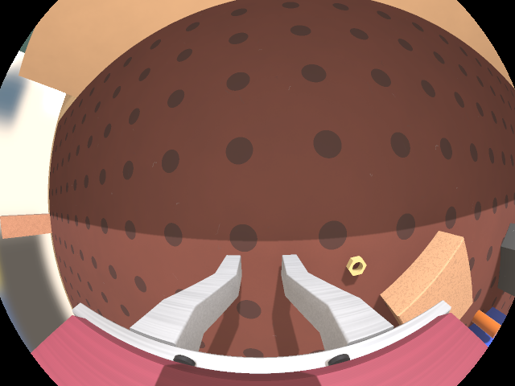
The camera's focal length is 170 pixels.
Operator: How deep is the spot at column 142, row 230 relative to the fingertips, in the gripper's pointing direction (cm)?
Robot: 2.4 centimeters
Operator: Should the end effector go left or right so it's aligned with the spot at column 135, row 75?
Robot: left
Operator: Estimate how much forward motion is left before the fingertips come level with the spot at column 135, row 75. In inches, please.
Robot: 2.1 inches
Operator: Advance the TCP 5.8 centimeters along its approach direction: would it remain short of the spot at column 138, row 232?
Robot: no
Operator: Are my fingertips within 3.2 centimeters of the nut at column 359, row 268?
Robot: no
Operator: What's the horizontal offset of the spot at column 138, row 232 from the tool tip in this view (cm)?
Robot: 9.7 centimeters left
